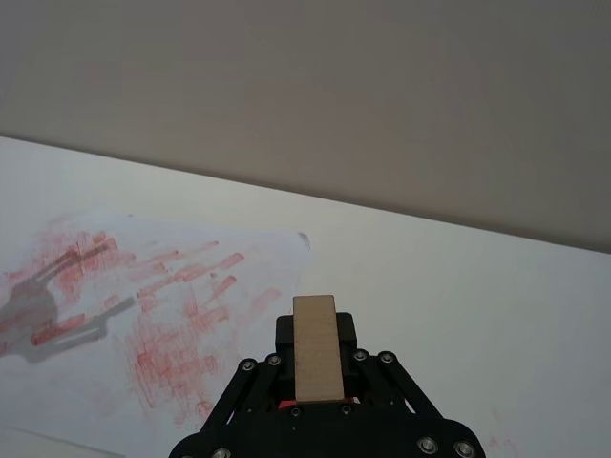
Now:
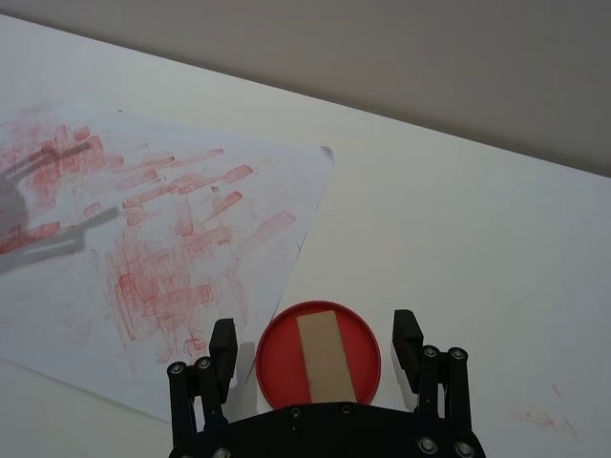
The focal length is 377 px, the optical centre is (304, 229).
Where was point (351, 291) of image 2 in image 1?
hidden
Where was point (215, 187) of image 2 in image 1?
[213, 273]
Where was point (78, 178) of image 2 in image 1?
[98, 275]
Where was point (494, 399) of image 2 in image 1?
hidden
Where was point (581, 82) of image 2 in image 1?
[488, 171]
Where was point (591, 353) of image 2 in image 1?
[524, 382]
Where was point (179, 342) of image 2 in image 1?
[191, 405]
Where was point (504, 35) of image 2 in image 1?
[426, 142]
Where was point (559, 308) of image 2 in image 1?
[497, 348]
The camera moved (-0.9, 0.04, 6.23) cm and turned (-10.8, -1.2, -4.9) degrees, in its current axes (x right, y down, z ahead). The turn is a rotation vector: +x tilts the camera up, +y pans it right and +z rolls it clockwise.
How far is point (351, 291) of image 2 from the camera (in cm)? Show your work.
Same point in image 1: hidden, so can't triangulate
Estimated depth ≈ 22.9 cm
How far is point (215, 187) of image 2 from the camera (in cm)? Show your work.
Same point in image 1: (213, 273)
Lens distortion: small
Without the rotation = (213, 273) rotated by (10.8, 1.2, 4.9) degrees = (221, 194)
Parallax in y = 194 − 187 = 7 px, too small to triangulate
Estimated depth ≈ 27.9 cm
